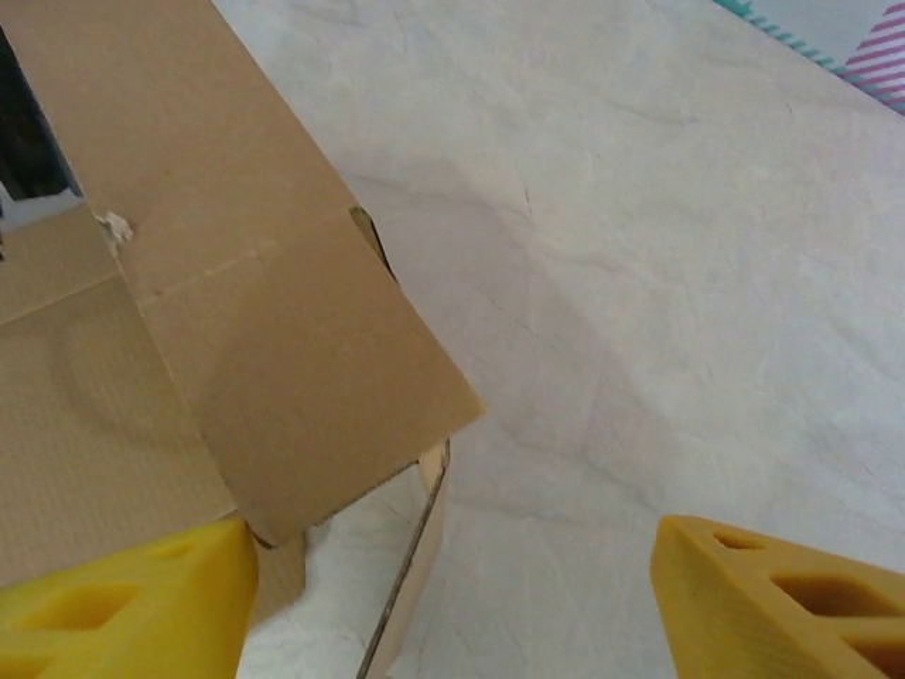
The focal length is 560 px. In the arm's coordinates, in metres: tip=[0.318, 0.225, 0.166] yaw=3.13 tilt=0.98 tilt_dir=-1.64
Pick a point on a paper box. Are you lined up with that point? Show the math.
Paper box: at (283, 326)
Going straight down, the gripper lands at: (423, 612)
Error right in the picture ≈ -0.032 m
Error up in the picture ≈ 0.040 m
Picture right, in the arm's axes = (cos(yaw), sin(yaw)) = (cos(3.13), sin(3.13)) = (-1.000, 0.012)
Picture up, in the arm's axes = (-sin(yaw), cos(yaw)) = (-0.012, -1.000)
Move = error right × picture right + error up × picture up = -0.032 × (-1.000, 0.012) + 0.040 × (-0.012, -1.000) = (0.032, -0.040) m
Goal = tip + move = (0.318, 0.225) + (0.032, -0.040) = (0.350, 0.185) m
Distance to move = √(0.032² + (-0.040)²) = 0.051 m
Lined up (within 0.02 m)? 0.051 ≥ 0.02, so no
